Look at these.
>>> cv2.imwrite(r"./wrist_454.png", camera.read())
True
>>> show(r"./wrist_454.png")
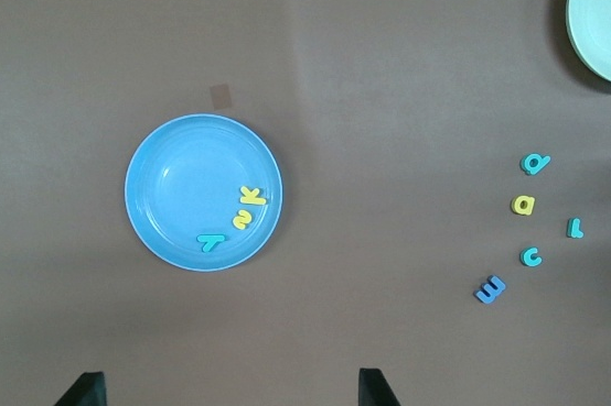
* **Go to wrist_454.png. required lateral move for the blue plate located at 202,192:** Left.
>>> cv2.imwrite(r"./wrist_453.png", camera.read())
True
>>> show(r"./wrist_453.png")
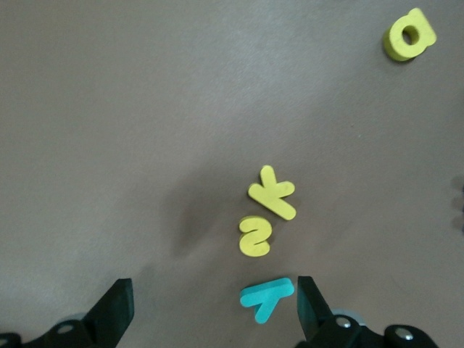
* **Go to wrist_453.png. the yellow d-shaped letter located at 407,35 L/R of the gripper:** Right.
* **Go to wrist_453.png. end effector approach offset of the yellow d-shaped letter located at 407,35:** 0.9 inches.
